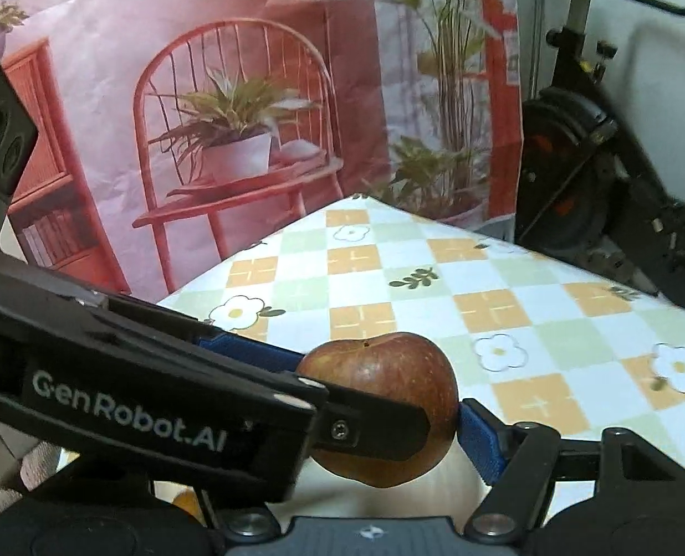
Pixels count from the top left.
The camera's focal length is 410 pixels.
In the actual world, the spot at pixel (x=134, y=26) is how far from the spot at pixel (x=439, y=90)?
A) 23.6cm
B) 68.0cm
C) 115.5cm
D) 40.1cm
B
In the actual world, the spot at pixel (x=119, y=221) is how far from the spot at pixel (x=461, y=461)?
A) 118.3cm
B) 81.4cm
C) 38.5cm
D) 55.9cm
B
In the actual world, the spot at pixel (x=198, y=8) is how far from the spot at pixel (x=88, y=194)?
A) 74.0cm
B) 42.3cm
B
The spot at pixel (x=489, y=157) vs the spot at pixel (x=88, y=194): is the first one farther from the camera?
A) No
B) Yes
B
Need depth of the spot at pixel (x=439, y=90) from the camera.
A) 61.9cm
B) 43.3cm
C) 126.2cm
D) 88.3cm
D
